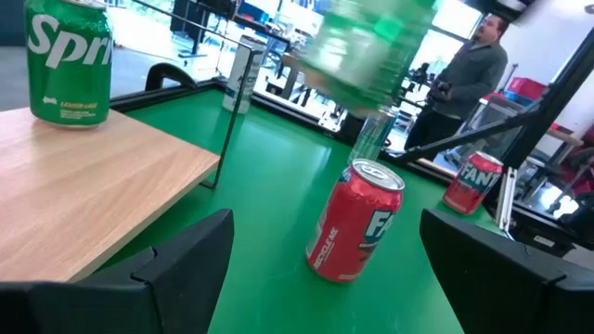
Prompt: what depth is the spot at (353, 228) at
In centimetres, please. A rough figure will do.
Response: It's 29 centimetres away.

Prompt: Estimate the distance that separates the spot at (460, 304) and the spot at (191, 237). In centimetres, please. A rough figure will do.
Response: approx 8 centimetres

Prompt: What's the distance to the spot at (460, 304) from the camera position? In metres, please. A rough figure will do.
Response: About 0.09 metres from the camera.

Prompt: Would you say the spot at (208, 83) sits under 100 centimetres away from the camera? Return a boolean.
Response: True

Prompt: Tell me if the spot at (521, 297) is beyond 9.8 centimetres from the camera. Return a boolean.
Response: False

